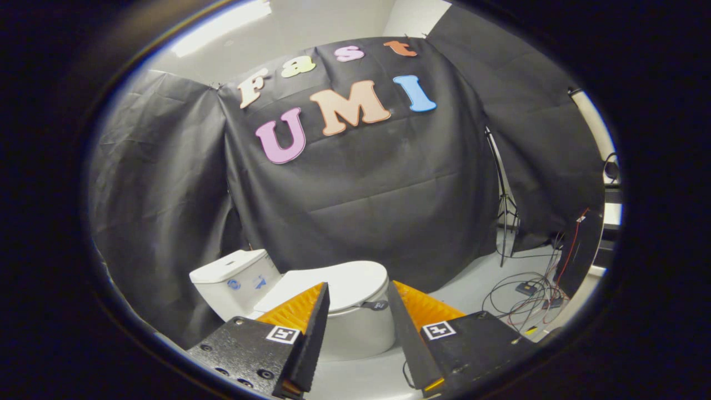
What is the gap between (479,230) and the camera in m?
0.905

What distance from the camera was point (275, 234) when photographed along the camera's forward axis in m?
0.888

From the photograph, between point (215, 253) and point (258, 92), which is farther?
point (258, 92)

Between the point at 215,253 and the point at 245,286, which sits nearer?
the point at 245,286

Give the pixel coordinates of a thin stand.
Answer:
(504, 205)

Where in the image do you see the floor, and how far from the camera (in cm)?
(472,288), 76.3 cm

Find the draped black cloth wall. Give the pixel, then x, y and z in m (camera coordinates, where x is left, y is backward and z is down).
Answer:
(361, 194), at (-0.003, -0.833, -0.049)

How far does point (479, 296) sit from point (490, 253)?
43.7 cm

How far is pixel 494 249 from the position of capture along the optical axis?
964 mm

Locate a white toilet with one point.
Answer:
(355,328)

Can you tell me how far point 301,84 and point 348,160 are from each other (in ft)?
2.186

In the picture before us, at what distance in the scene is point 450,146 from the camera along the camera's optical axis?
764mm

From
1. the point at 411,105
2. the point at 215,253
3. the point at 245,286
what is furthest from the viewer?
the point at 411,105

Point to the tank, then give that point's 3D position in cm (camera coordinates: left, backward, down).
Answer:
(233, 277), at (38.8, -39.5, 25.8)

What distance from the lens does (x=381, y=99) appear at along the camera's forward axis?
0.774m

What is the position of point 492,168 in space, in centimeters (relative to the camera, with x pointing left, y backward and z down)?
(-79.5, -84.1, -24.9)

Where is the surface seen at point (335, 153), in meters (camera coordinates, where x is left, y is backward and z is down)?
(0.119, -0.821, -0.279)

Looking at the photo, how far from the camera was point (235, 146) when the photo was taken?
2.821ft

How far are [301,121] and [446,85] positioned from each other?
2.876 ft

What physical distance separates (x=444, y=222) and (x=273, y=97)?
129.7 centimetres

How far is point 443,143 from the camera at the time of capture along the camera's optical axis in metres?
0.769

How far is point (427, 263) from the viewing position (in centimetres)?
86.7
